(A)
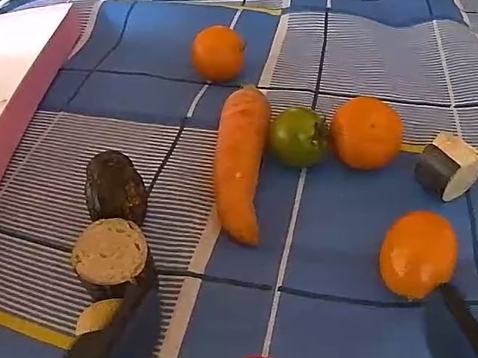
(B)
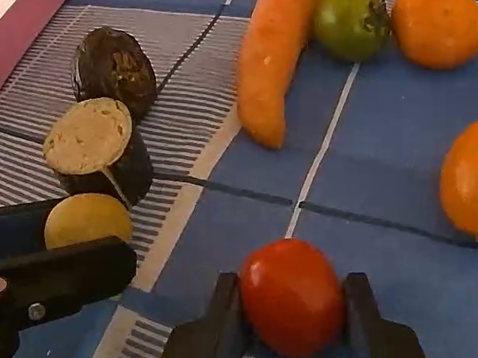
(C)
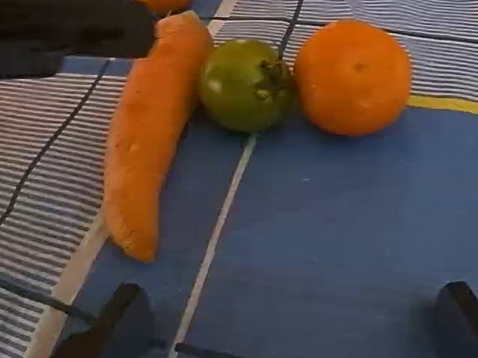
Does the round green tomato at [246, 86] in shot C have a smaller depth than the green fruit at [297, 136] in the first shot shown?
Yes

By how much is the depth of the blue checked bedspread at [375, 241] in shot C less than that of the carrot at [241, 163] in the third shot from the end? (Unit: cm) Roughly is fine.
10 centimeters

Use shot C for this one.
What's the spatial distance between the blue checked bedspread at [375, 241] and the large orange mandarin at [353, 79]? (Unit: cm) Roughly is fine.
5 centimeters

